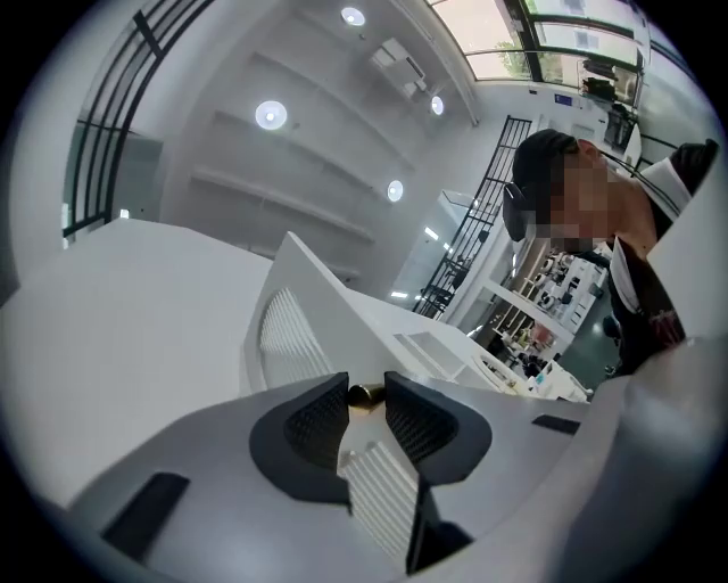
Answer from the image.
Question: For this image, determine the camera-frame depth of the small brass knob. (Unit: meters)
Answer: 0.10 metres

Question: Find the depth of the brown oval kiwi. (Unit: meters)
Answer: Not visible

